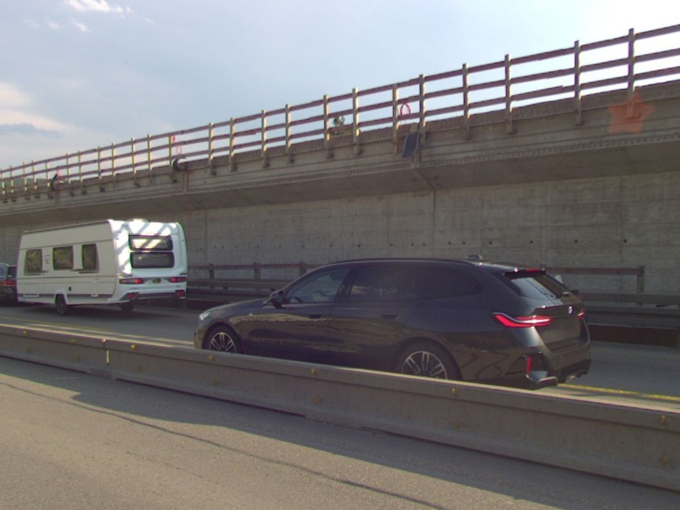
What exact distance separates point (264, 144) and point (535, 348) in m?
16.2

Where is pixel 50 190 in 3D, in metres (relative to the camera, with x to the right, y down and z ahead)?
(-13.63, -2.96, 29.70)

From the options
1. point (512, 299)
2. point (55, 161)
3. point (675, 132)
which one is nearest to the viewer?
point (512, 299)

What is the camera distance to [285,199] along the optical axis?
69.7ft

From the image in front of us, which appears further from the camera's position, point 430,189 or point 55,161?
point 55,161

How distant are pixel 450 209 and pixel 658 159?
537cm

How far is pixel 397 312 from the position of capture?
251 inches

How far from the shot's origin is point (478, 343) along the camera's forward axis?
6122 millimetres

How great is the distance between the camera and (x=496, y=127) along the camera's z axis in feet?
51.5

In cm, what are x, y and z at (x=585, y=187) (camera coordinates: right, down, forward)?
(581, -156, 1539)

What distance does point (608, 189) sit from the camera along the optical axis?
15.1 meters

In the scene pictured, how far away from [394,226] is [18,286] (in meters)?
11.9

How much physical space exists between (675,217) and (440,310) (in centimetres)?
1036

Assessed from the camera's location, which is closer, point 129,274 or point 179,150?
point 129,274

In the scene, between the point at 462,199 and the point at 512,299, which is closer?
the point at 512,299

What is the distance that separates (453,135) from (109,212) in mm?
17252

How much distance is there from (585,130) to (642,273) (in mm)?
3357

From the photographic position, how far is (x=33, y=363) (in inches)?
376

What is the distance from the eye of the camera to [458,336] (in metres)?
6.05

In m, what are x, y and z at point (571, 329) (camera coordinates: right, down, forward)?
(1.92, 0.61, 5.36)

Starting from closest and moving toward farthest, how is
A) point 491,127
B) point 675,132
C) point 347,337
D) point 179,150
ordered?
point 347,337 → point 675,132 → point 491,127 → point 179,150

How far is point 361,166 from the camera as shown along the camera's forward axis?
18.3m

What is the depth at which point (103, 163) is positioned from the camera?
2690cm
